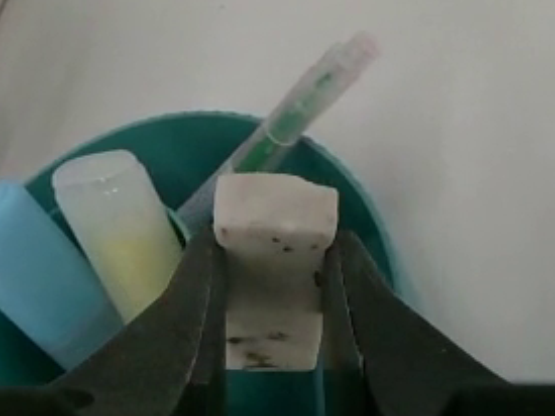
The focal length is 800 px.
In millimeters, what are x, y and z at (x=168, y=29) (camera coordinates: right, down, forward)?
(-59, -97, 425)

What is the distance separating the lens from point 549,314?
279mm

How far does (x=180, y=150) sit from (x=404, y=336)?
178mm

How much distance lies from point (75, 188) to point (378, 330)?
0.107m

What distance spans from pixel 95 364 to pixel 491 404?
0.062 metres

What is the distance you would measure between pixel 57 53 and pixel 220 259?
0.347 metres

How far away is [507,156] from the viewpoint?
0.316m

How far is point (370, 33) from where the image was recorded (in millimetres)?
375

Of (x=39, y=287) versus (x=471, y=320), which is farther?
(x=471, y=320)

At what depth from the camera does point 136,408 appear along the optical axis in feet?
0.246

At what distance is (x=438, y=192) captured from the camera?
0.318 meters

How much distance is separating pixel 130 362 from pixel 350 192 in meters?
0.138

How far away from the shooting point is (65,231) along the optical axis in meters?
0.222

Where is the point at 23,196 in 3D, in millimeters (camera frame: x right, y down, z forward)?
(-61, -3, 192)

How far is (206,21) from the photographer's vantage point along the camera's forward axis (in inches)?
16.46

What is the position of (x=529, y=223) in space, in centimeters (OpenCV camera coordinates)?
(9.5, 0.6, 29.9)

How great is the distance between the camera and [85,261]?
8.17 inches

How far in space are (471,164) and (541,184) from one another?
2.9 centimetres

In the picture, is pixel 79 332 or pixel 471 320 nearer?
pixel 79 332

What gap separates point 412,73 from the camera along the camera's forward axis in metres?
0.354
